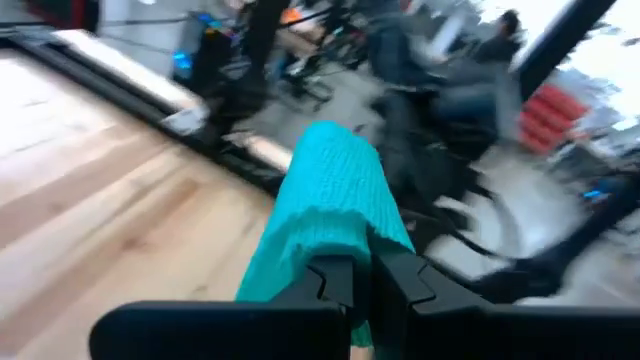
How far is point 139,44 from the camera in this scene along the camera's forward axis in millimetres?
2486

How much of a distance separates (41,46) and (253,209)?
465 mm

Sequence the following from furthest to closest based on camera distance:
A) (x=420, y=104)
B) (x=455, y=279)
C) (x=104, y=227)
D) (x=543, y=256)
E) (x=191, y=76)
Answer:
(x=191, y=76)
(x=455, y=279)
(x=543, y=256)
(x=104, y=227)
(x=420, y=104)

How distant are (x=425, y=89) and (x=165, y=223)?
36.0 centimetres

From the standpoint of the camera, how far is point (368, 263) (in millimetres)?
82

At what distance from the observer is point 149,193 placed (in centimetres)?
45.2

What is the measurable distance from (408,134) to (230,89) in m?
0.309

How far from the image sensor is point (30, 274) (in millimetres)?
307

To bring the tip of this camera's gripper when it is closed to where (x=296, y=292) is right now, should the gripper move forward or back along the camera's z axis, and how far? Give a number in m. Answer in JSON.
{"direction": "back", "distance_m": 0.048}

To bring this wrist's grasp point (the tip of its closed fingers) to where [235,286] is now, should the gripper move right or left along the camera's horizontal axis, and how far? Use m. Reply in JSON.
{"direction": "left", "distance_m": 0.120}

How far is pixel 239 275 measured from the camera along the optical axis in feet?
1.391

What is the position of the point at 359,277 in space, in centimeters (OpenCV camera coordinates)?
(0.9, 2.4, 8.2)

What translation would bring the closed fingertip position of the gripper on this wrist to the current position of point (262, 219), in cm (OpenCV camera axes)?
(-10.7, 4.1, 41.9)

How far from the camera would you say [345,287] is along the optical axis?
0.209 feet

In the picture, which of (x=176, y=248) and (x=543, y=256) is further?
(x=543, y=256)

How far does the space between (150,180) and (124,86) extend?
23.9cm

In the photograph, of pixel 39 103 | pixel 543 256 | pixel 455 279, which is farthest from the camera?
pixel 455 279

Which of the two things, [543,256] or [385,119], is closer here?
[385,119]

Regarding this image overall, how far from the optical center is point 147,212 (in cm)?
42.7

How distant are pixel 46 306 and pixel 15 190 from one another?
0.155 metres

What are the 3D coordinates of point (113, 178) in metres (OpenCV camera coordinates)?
(-0.287, -0.005, 0.441)

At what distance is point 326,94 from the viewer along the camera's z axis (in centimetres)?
341.9

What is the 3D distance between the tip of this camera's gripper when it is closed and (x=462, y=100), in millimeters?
251

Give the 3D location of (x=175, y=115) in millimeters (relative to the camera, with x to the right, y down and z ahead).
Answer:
(-267, -122, 586)

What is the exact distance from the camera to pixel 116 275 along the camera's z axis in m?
0.346

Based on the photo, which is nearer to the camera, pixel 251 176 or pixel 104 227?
pixel 104 227

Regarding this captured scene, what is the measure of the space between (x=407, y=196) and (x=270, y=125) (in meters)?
2.442
